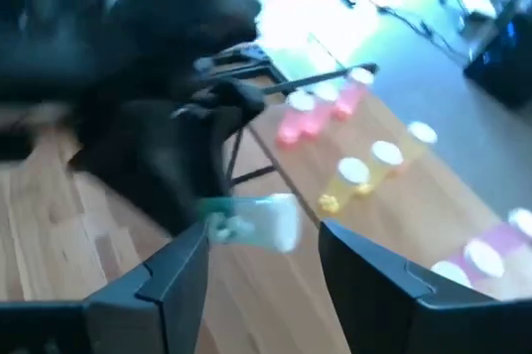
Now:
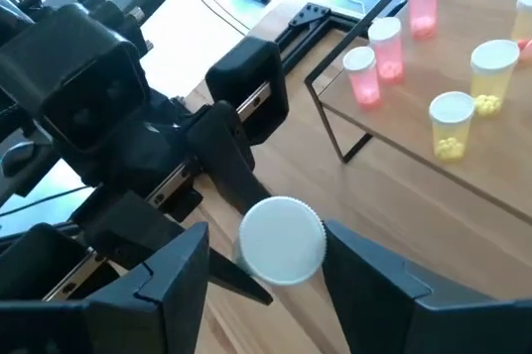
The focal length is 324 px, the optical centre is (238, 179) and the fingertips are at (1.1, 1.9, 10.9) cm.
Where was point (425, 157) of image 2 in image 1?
[308, 201]
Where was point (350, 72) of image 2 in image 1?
[292, 108]
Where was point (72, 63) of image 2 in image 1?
out of view
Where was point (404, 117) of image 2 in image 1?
[304, 166]
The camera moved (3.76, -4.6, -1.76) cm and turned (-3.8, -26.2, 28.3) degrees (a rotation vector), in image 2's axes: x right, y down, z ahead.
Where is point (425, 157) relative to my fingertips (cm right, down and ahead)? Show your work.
Same point in image 1: (308, 201)
Lens distortion: small
With the camera's turn undone = (308, 201) rotated by (3.8, 26.2, -28.3) degrees = (485, 96)
Shift in y = 96 − 157 = -61 px
Pixels from centre = 96 − 179 = -83 px
Depth = (focal length × move down − pixels from centre × move ahead) ÷ shift = (324 × (-4.6) − (-83) × (-1.76)) ÷ (-61) = (-1490.4 − 146.08) ÷ (-61) = -1636.48 ÷ (-61) = 26.8 cm
Right of the camera = (x − centre x) × depth ÷ focal length = (425 − 238) × 26.8 ÷ 324 = 15.5 cm
Down from the camera = (y − centre y) × depth ÷ focal length = (157 − 179) × 26.8 ÷ 324 = -1.8 cm
From the fingertips = (right, down, depth) − fingertips = (15.5, -1.8, 26.8) − (1.1, 1.9, 10.9) = (14.4, -3.7, 15.9) cm
Is that point where the fingertips would close? no
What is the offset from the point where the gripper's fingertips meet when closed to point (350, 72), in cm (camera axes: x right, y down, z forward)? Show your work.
Same point in image 1: (292, 108)
Lens distortion: small
With the camera's turn undone = (292, 108) rotated by (3.8, 26.2, -28.3) degrees = (407, 9)
Shift in y = 9 − 72 = -63 px
Pixels from centre = 9 − 179 = -170 px
Depth = (focal length × move down − pixels from centre × move ahead) ÷ shift = (324 × (-4.6) − (-170) × (-1.76)) ÷ (-63) = (-1490.4 − 299.2) ÷ (-63) = -1789.6 ÷ (-63) = 28.4 cm
Right of the camera = (x − centre x) × depth ÷ focal length = (350 − 238) × 28.4 ÷ 324 = 9.8 cm
Down from the camera = (y − centre y) × depth ÷ focal length = (72 − 179) × 28.4 ÷ 324 = -9.4 cm
From the fingertips = (right, down, depth) − fingertips = (9.8, -9.4, 28.4) − (1.1, 1.9, 10.9) = (8.7, -11.3, 17.5) cm
Is that point where the fingertips would close? no
